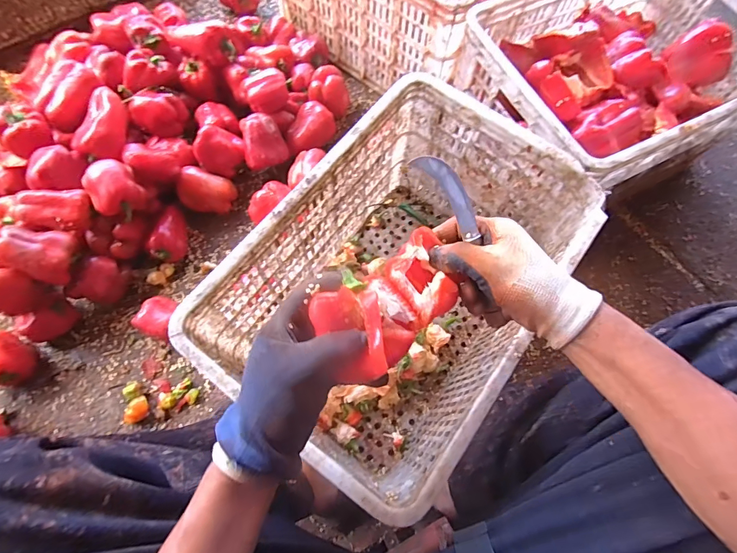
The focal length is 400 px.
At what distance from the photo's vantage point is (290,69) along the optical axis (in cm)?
87.7

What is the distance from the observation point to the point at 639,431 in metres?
0.32

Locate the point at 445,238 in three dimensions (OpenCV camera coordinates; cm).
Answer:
(7.6, -3.8, 39.7)

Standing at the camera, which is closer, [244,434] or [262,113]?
[244,434]

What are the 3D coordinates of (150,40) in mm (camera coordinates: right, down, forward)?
(-453, -491, 830)

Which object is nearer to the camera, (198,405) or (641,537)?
(641,537)

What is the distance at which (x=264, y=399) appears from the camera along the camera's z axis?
298 mm

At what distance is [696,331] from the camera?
36.0 cm

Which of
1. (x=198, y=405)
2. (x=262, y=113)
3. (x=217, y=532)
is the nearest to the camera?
(x=217, y=532)

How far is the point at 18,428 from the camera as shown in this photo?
74.1cm

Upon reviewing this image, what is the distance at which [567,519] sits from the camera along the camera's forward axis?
35.1 cm

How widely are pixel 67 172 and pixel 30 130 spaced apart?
11.9 cm

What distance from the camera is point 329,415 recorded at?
0.66m

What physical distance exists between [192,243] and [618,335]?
2.479 ft

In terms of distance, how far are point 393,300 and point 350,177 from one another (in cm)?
32.5

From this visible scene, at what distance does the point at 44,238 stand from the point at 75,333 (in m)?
0.21

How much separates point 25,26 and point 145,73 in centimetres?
50.2

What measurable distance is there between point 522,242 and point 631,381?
0.14m

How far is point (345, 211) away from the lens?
69.7 cm

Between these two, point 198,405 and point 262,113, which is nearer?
point 198,405

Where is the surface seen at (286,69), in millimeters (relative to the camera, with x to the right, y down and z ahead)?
(-178, -453, 871)

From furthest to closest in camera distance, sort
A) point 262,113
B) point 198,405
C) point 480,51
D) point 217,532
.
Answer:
1. point 262,113
2. point 198,405
3. point 480,51
4. point 217,532

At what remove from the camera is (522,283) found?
13.15 inches
